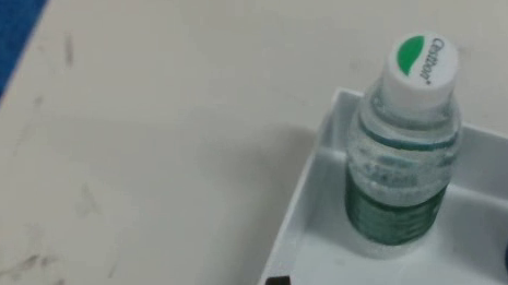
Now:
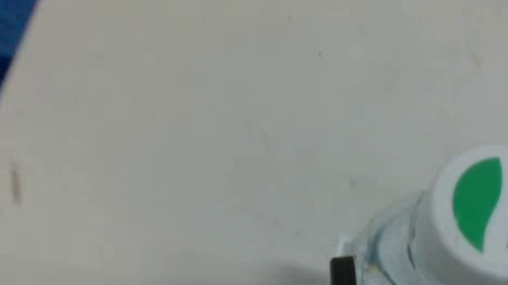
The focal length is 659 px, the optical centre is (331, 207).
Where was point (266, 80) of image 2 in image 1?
out of view
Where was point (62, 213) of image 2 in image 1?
[104, 76]
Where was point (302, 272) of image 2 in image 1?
[305, 134]
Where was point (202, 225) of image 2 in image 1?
[222, 92]
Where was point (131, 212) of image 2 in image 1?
[162, 78]
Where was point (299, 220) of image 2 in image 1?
[305, 92]
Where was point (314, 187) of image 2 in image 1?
[318, 65]
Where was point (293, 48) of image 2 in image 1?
out of view
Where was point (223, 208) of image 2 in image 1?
[240, 79]
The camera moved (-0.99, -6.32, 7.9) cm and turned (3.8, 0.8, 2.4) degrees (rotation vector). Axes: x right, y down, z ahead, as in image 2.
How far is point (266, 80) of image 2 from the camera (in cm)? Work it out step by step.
Same point in image 1: out of view, so can't triangulate
Depth ≈ 48.7 cm
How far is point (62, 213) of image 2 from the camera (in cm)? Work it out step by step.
Same point in image 1: (104, 76)
Lens distortion: small
With the camera's turn undone = (104, 76) rotated by (-3.8, -0.8, -2.4) degrees = (92, 130)
Disparity in y = 130 − 213 = -83 px
Pixels from centre = 130 − 207 = -77 px
Depth = (focal length × move down − pixels from centre × move ahead) / disparity = (659 × (-6.32) − (-77) × 7.9) / (-83) = (-4164.88 − (-608.3)) / (-83) = -3556.58 / (-83) = 42.9 cm
